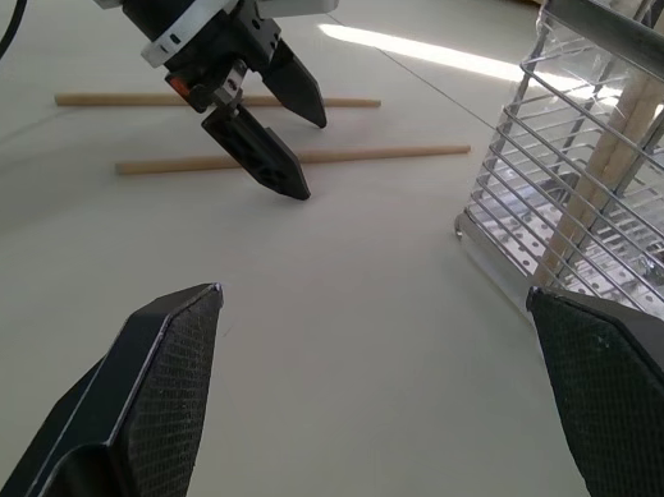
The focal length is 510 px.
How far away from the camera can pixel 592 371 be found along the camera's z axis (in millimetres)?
80

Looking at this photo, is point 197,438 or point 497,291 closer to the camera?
point 197,438

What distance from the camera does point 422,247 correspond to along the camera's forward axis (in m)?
0.290

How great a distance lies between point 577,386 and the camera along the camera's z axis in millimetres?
84

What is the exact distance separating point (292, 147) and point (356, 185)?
0.053m

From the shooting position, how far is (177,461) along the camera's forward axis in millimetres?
70

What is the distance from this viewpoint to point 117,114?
0.335m

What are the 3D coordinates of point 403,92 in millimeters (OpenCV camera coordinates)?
(56, -124, 408)

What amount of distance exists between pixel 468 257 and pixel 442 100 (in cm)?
17.1

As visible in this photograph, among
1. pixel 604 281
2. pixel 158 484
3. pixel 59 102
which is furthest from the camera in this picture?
pixel 59 102

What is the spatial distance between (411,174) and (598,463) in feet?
0.888

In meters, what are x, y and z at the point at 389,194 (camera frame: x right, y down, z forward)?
(0.035, -0.033, 0.317)

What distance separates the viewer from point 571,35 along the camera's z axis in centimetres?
20.4

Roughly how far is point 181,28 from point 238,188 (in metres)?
0.094

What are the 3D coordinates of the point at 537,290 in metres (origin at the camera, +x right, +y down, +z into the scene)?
(0.040, 0.008, 0.102)

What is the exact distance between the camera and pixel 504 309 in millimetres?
264

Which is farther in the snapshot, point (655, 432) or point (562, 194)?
point (562, 194)

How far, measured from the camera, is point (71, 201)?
0.275 meters

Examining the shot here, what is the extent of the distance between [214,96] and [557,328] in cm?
21.7

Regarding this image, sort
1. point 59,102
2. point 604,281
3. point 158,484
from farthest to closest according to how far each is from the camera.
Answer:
point 59,102 → point 604,281 → point 158,484

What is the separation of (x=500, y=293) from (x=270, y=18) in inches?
7.35

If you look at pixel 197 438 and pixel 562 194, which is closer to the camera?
pixel 197 438

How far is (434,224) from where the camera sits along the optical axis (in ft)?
0.998
